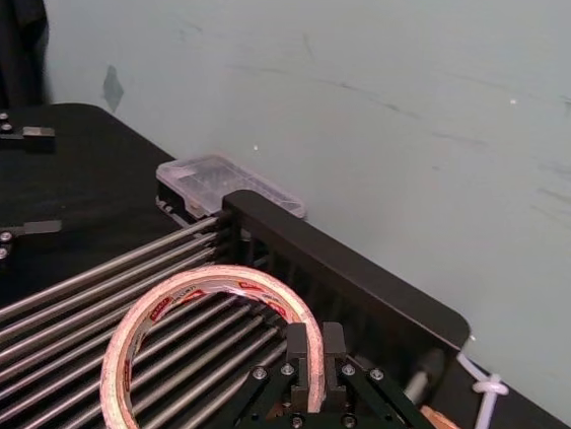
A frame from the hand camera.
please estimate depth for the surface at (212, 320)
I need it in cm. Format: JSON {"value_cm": 33.3}
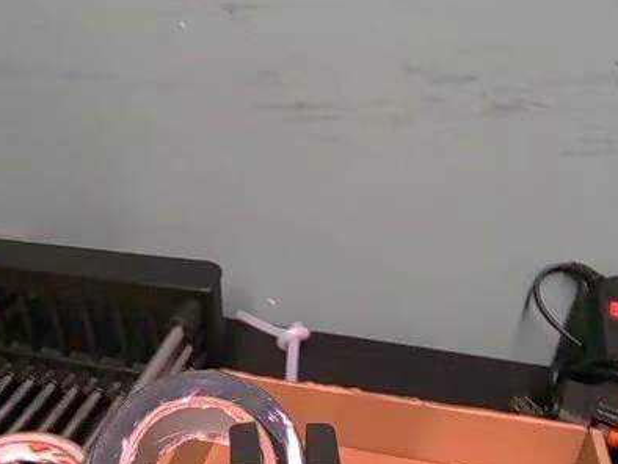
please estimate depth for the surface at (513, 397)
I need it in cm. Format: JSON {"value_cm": 37.7}
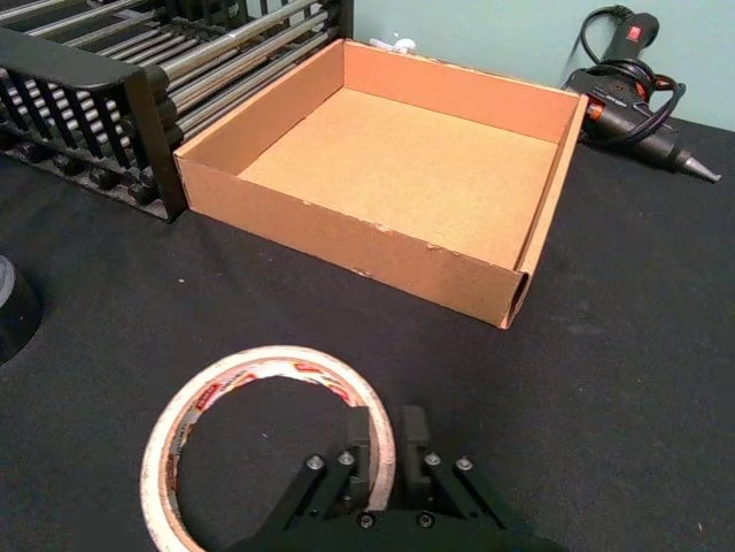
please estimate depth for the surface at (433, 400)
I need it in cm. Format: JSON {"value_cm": 19.4}
